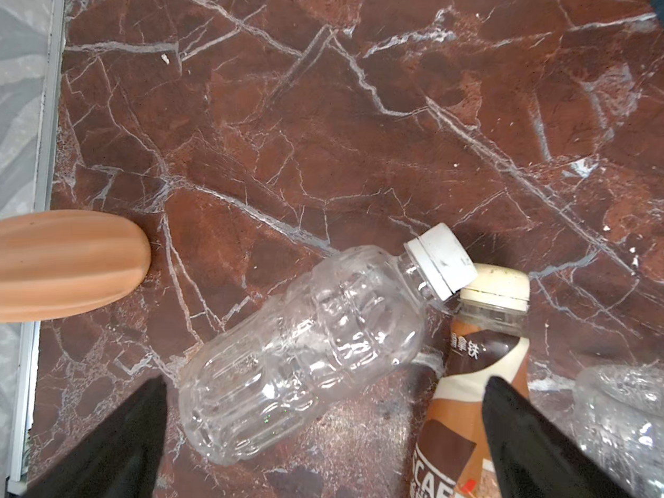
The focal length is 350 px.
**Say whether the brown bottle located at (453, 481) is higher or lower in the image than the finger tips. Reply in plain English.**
In the image, the brown bottle located at (453, 481) appears lower than the finger tips.

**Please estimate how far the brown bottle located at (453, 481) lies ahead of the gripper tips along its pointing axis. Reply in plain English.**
Looking down the gripper's axis, the fingertips are behind the brown bottle located at (453, 481) by 2.5 centimetres.

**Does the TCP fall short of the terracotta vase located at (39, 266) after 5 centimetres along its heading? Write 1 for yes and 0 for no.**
1

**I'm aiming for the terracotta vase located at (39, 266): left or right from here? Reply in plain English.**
To reach the terracotta vase located at (39, 266), the hand has to go left.

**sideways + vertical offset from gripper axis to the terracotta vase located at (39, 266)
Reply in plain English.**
To line the gripper up with the terracotta vase located at (39, 266) in its own frame, it should move 14.2 centimetres to the left and 2.1 centimetres down.

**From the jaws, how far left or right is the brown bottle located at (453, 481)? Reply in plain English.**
Seen from the wrist camera, the brown bottle located at (453, 481) is offset from the fingertips by 5.8 centimetres to the right.

